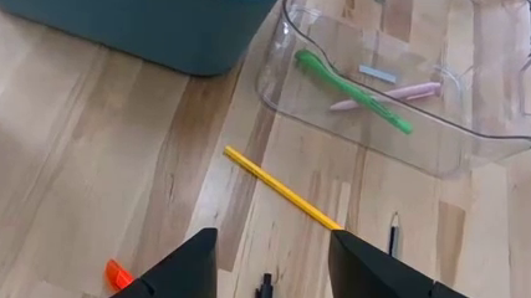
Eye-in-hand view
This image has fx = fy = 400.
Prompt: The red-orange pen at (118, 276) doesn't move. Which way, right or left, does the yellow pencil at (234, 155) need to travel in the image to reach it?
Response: left

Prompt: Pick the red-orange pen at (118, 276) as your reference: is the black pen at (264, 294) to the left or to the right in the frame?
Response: right

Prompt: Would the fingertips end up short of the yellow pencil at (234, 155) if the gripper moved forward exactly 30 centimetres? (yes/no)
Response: No

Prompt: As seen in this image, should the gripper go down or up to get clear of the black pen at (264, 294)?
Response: up

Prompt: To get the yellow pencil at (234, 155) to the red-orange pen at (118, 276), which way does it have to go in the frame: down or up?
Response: down

